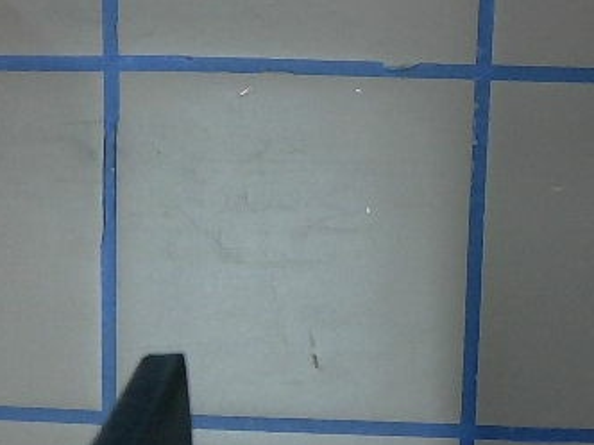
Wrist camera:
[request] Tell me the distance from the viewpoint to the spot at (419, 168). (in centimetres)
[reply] Approximately 53.3 cm
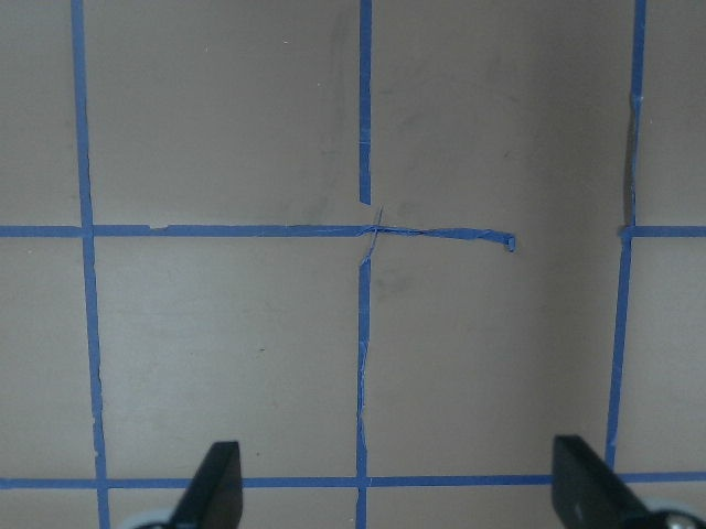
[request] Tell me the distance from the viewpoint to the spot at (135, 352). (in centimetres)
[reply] Approximately 46.3 cm
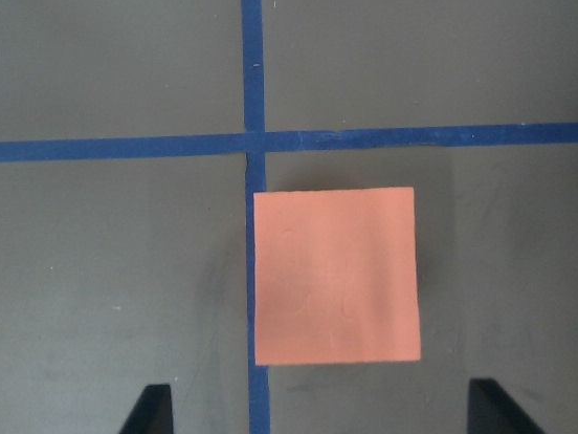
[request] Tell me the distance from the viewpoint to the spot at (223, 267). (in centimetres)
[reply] Approximately 23.5 cm
